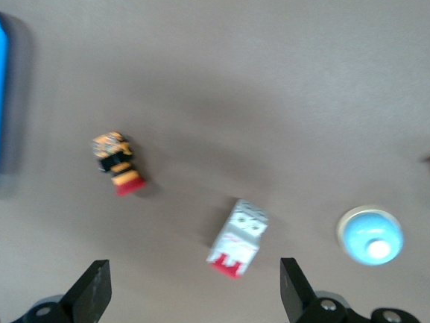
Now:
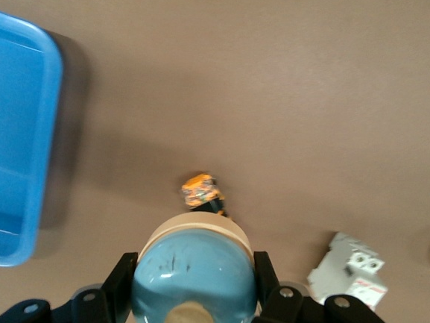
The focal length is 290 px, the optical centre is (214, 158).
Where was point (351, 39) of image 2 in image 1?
[237, 12]
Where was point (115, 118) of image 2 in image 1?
[52, 82]
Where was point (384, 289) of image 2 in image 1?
[255, 248]
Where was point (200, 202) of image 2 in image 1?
[107, 154]
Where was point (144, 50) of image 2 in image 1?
[71, 26]
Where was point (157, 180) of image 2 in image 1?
[84, 136]
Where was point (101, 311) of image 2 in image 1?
on the gripper
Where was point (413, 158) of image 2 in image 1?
[309, 128]
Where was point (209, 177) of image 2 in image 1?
[117, 134]
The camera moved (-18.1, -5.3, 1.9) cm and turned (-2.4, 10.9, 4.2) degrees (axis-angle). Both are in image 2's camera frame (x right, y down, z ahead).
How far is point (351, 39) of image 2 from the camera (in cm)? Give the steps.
In image 1: (237, 12)
Lens distortion: small
Without the rotation = (237, 12) rotated by (2.4, -10.9, -4.2) degrees = (170, -4)
Disparity in x = 170 - 351 = -181 px
Pixels from centre = 170 - 214 = -44 px
Depth = (focal length * move right - pixels from centre * move ahead) / disparity = (290 * (-18.1) - (-44) * 1.9) / (-181) = (-5249 - (-83.6)) / (-181) = -5165.4 / (-181) = 28.5 cm
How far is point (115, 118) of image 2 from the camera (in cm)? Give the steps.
In image 1: (52, 82)
Lens distortion: small
Without the rotation = (52, 82) rotated by (2.4, -10.9, -4.2) degrees = (-40, 73)
Disparity in x = -40 - 115 = -155 px
Pixels from centre = -40 - 214 = -254 px
Depth = (focal length * move right - pixels from centre * move ahead) / disparity = (290 * (-18.1) - (-254) * 1.9) / (-155) = (-5249 - (-482.6)) / (-155) = -4766.4 / (-155) = 30.8 cm
